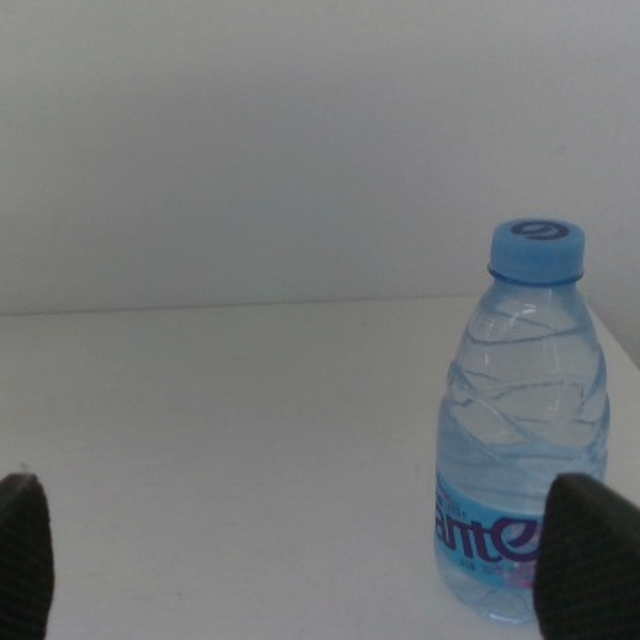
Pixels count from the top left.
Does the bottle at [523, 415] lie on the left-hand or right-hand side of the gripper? right
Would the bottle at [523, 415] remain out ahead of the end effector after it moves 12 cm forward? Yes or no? yes
